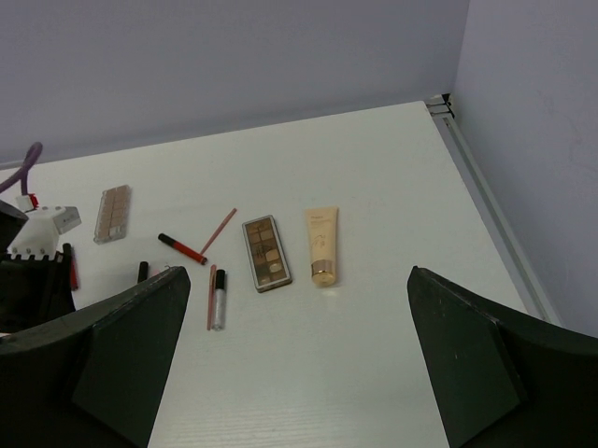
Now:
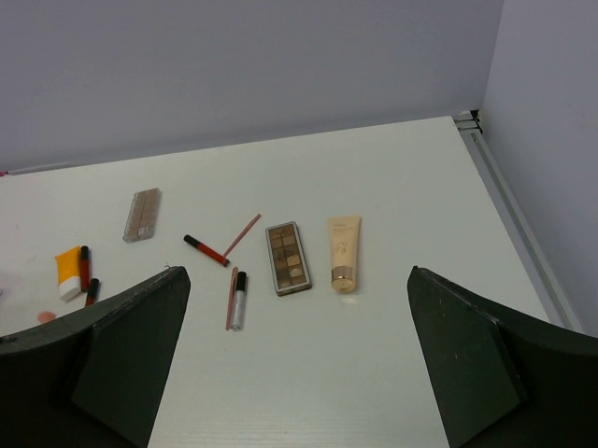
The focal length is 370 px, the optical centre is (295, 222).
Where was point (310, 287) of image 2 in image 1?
[290, 281]
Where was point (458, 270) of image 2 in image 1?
[435, 258]
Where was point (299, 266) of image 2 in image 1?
[278, 261]
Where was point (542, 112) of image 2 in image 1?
[512, 98]
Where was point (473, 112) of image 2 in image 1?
[444, 96]
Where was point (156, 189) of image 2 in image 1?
[125, 186]
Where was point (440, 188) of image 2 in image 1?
[415, 175]
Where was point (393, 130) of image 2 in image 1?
[367, 116]
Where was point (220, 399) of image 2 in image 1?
[205, 400]
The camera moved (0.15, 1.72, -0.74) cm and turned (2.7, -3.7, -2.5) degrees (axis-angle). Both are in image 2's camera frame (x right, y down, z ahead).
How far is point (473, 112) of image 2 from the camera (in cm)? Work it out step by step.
Same point in image 1: (444, 96)
Lens distortion: small
With the camera's turn undone = (444, 96) rotated by (-2.7, 3.7, 2.5) degrees = (475, 119)
Disparity in y = 119 − 112 = 7 px, too small to triangulate
Depth ≈ 76.6 cm
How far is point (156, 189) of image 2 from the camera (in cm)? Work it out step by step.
Same point in image 1: (125, 186)
Lens distortion: small
With the camera's turn undone = (125, 186) rotated by (-2.7, 3.7, 2.5) degrees = (155, 198)
Disparity in y = 198 − 189 = 9 px, too small to triangulate
Depth ≈ 73.0 cm
